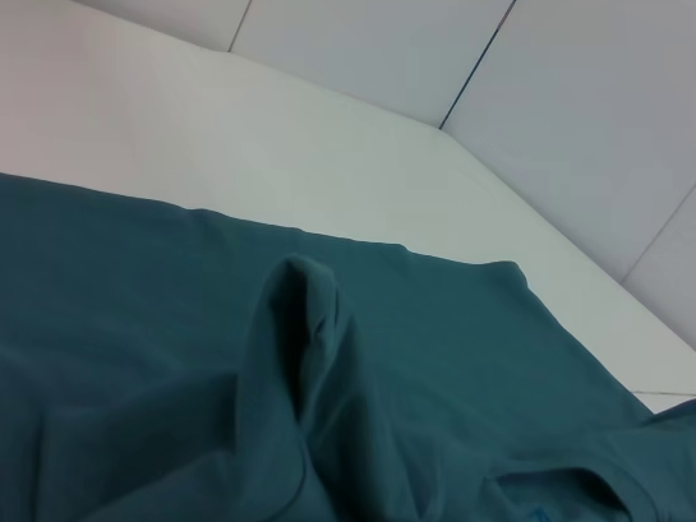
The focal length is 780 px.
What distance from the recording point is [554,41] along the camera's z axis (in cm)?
106.0

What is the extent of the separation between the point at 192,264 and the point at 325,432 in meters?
0.21

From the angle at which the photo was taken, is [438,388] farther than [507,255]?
No

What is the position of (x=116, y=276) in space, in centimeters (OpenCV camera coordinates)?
(-12.6, 0.8, 42.7)

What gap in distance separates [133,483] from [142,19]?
27.16 inches

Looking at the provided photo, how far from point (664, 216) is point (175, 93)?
0.58 m

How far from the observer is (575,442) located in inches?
20.24

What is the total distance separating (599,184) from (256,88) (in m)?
0.45

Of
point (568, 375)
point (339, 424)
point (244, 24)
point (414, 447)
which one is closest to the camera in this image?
point (339, 424)

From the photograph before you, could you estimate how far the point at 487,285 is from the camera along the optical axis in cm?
69.5

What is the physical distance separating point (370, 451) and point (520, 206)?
778 mm

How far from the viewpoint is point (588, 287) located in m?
0.87

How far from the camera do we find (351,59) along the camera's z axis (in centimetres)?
104.1

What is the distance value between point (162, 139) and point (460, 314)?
0.900 ft

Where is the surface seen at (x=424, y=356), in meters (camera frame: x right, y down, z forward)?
(0.052, 0.065, 0.522)

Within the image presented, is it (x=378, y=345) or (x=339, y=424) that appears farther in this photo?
(x=378, y=345)

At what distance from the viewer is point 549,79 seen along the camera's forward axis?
1.06 meters

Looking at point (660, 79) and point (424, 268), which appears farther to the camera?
point (660, 79)

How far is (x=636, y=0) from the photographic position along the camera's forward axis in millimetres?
975

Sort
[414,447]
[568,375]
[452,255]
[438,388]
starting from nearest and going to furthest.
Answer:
[414,447]
[438,388]
[568,375]
[452,255]

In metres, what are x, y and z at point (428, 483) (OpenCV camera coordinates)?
(0.041, 0.113, 0.393)

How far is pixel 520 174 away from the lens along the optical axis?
1.09 m

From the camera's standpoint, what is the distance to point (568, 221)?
40.21 inches
